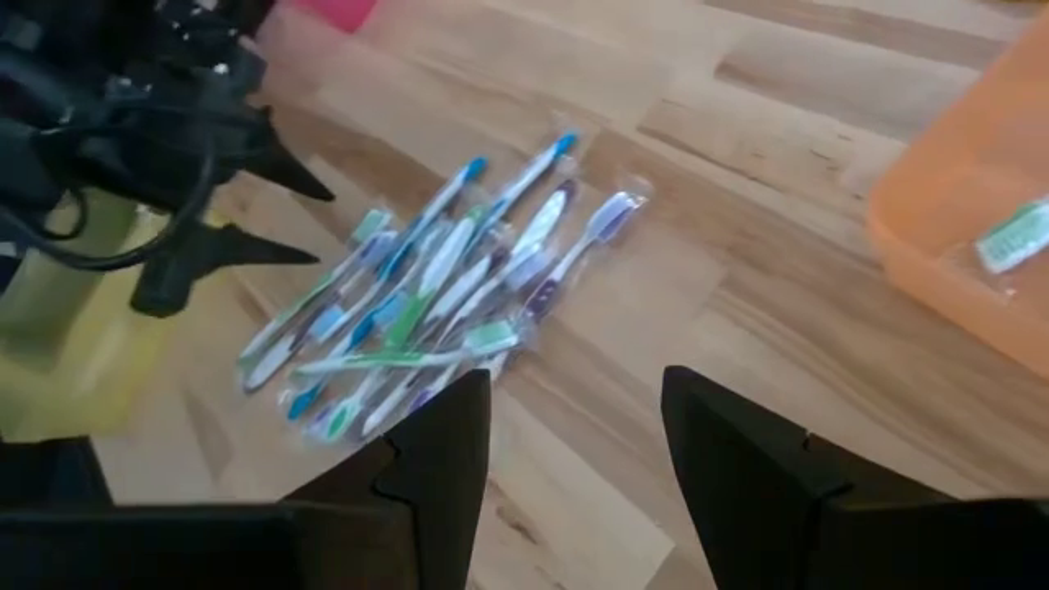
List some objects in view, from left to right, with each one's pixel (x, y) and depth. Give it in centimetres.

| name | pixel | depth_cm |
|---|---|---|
| yellow plastic bin | [40, 343] | 56.7 |
| toothbrush | [259, 369] | 42.5 |
| toothbrush | [300, 399] | 39.3 |
| toothbrush | [330, 425] | 37.0 |
| toothbrush | [372, 240] | 40.4 |
| toothbrush | [390, 359] | 35.7 |
| toothbrush | [446, 259] | 35.6 |
| toothbrush | [507, 197] | 35.0 |
| toothbrush | [526, 249] | 32.7 |
| toothbrush | [607, 222] | 31.1 |
| orange plastic bin | [985, 158] | 23.6 |

